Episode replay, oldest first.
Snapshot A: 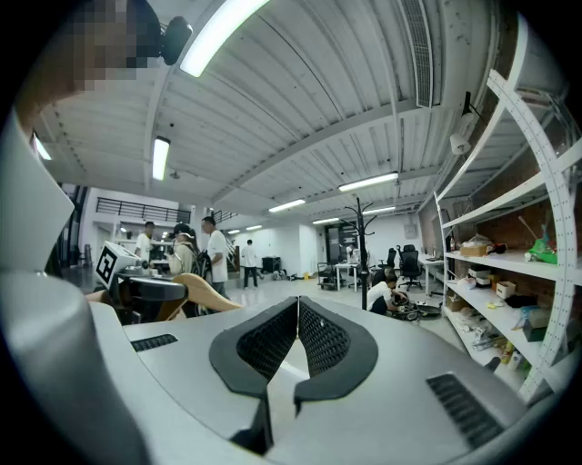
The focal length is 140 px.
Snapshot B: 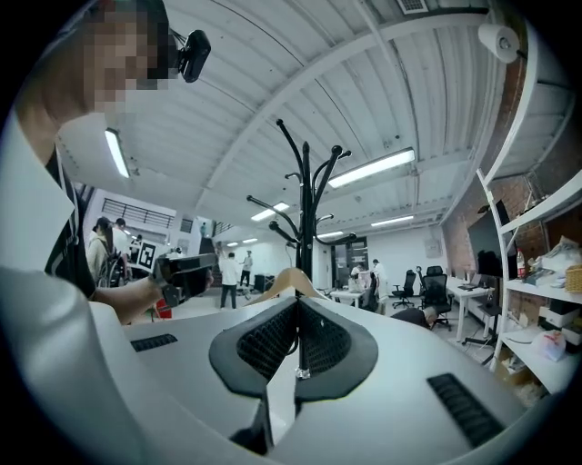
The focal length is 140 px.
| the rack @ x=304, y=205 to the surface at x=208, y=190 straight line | 2.78m |
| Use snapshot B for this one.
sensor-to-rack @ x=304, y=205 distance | 0.39m |
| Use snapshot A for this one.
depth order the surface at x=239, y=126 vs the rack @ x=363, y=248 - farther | the surface at x=239, y=126 |
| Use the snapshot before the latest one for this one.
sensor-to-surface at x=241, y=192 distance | 3.51m |
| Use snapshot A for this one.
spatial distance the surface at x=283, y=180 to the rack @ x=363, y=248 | 2.55m |
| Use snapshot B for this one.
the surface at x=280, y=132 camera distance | 1.54m |
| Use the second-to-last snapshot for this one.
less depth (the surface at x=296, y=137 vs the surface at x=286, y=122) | the surface at x=286, y=122 |
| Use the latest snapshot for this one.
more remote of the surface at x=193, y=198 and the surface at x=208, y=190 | the surface at x=193, y=198 |
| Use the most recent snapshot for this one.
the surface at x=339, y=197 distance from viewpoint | 2.71m |
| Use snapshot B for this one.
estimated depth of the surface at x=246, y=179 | 2.51m |
